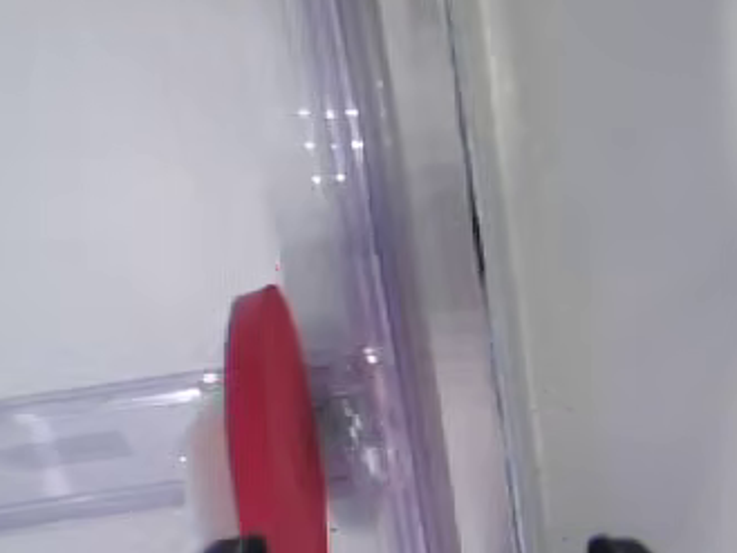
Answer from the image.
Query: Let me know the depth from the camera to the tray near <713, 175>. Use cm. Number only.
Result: 26.6
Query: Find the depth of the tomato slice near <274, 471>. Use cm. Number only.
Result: 20.4
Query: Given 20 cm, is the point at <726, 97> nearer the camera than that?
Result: nope
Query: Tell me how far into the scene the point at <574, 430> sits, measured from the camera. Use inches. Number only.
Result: 11.0
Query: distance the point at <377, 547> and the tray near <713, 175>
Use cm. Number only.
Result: 12.9
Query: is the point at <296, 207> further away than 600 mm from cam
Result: nope
